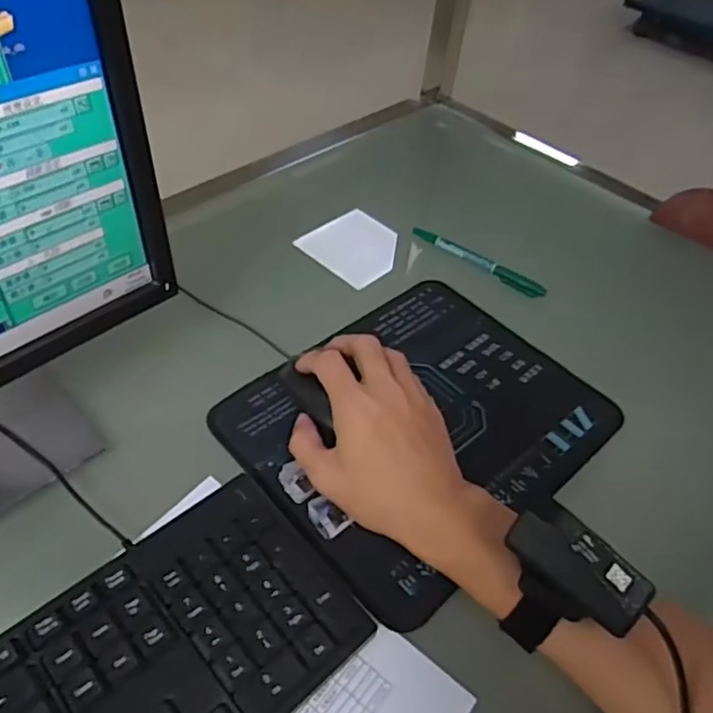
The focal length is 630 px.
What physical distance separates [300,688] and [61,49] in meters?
0.336

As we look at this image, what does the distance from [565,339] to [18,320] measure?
0.608 m

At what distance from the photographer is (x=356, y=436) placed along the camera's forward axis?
383 millimetres

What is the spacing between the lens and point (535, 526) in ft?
1.037

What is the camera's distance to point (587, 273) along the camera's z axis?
2.439 ft

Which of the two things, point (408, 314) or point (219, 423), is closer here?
point (219, 423)

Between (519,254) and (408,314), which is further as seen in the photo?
(519,254)

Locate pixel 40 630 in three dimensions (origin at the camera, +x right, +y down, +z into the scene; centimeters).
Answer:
(-16.2, 14.0, 32.2)

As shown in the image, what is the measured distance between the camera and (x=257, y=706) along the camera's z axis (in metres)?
0.314

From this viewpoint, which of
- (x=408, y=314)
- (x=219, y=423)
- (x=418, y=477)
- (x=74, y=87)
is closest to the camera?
(x=74, y=87)

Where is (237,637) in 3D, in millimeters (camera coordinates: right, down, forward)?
(-63, 148, 331)

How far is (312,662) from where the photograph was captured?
329 mm

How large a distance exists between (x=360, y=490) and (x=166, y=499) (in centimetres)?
13.8

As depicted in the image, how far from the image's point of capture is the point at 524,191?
2.597 feet

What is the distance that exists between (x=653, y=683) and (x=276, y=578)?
7.85 inches

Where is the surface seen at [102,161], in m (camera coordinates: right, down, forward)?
(-0.138, -0.106, 0.341)

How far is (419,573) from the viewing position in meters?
0.384

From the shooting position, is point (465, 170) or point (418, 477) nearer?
point (418, 477)

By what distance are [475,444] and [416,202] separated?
0.495m

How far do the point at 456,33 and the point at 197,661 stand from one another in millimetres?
727

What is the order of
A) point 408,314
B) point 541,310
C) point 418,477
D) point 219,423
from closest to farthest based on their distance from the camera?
point 418,477, point 219,423, point 408,314, point 541,310

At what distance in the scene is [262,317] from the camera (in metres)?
0.568

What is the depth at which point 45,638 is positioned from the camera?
12.60 inches
